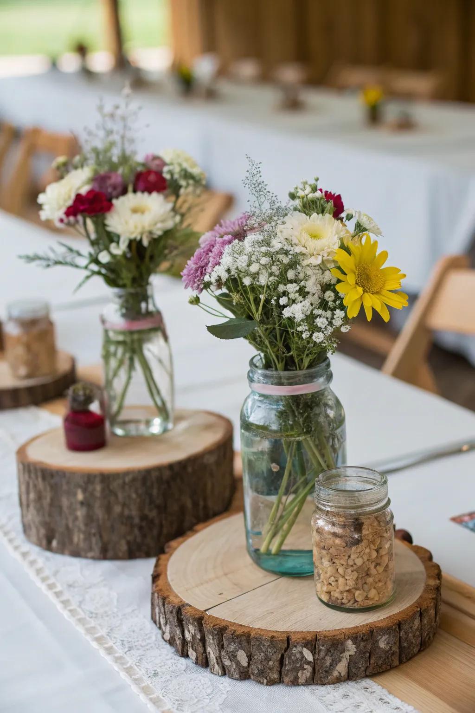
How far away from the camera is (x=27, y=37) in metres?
8.20

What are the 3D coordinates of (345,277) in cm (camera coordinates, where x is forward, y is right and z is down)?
(82, 10, -7)

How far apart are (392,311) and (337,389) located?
214 cm

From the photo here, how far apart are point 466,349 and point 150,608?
2.61 meters

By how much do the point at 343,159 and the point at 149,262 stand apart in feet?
8.55

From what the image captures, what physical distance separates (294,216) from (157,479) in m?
0.41

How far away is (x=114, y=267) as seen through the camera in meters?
1.19

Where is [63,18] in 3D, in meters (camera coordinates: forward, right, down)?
(8.33, -1.56, -3.04)

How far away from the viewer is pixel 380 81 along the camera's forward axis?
18.7 ft

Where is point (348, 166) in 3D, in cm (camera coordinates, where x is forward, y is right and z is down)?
(363, 44, -74)

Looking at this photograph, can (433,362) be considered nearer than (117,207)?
No

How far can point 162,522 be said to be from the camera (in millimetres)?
1135

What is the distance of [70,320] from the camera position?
203 centimetres

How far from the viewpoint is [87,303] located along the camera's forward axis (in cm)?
213

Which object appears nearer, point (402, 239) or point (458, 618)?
point (458, 618)

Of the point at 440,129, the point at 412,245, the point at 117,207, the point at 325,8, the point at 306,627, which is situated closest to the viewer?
the point at 306,627

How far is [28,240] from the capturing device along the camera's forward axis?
272 cm

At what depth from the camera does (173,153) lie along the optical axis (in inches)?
47.4

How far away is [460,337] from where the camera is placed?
3.43 meters

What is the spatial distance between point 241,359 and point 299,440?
87cm

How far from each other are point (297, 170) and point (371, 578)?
317 cm

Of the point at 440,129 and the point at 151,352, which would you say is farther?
the point at 440,129

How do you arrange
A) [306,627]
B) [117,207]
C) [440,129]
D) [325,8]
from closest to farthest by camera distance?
[306,627], [117,207], [440,129], [325,8]
